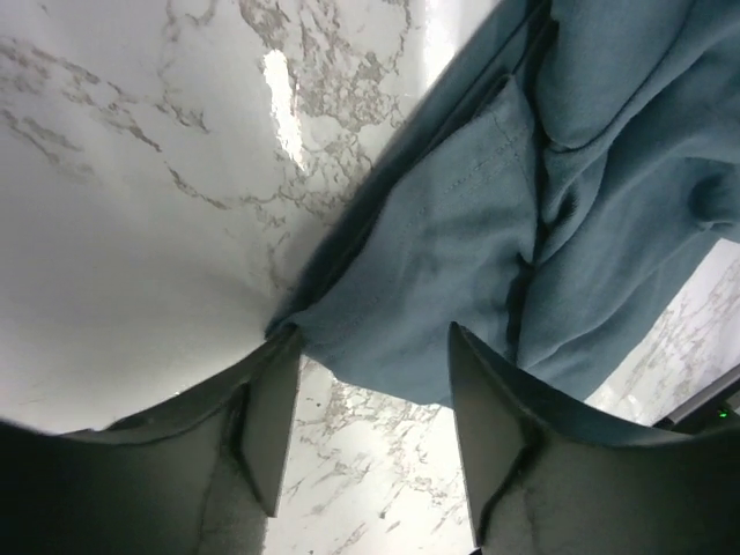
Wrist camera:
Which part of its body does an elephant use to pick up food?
Its trunk.
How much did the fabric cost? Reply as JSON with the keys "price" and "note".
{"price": null, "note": "The photo doesn't show what the fabric cost."}
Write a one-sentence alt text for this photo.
A gripper's two dark fingers reach toward a rumpled blue-grey piece of fabric on a white marble-patterned surface.
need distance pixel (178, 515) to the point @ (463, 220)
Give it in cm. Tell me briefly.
Best guess: 12 cm.
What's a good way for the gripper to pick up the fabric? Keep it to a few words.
Pinch a folded edge and lift slowly.
